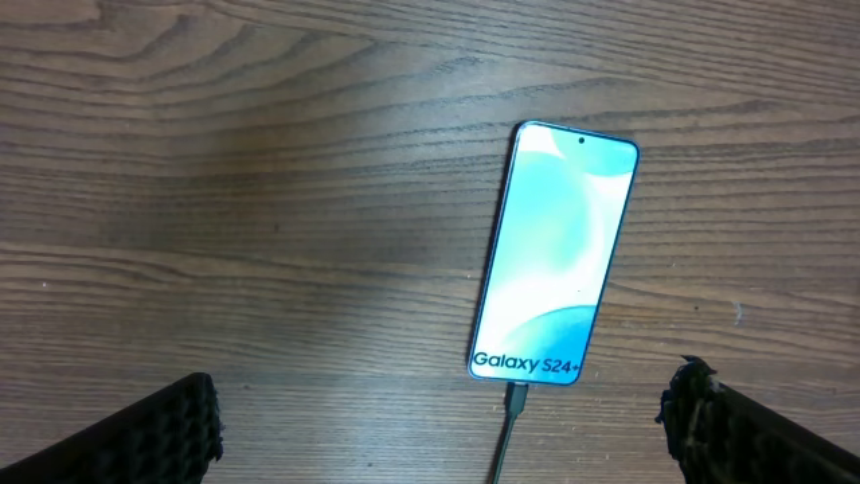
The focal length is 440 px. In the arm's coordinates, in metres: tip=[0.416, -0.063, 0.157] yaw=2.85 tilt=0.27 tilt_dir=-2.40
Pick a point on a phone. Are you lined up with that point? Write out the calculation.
Phone: at (571, 166)
Where the gripper would land: (389, 239)
Offset right in the image: about 0.103 m
Offset up in the image: about 0.043 m
Image right, in the arm's axes = (cos(yaw), sin(yaw)) = (cos(2.85), sin(2.85)) = (-0.958, 0.287)
Image up, in the arm's axes = (-sin(yaw), cos(yaw)) = (-0.287, -0.958)
Move = offset right * image right + offset up * image up = 0.103 * (-0.958, 0.287) + 0.043 * (-0.287, -0.958) = (-0.111, -0.012) m
Goal = tip + move = (0.416, -0.063) + (-0.111, -0.012) = (0.305, -0.075) m
Length of the move = sqrt((-0.111)^2 + (-0.012)^2) = 0.112 m
Lined up (within 0.02 m)? 0.112 >= 0.02, so no
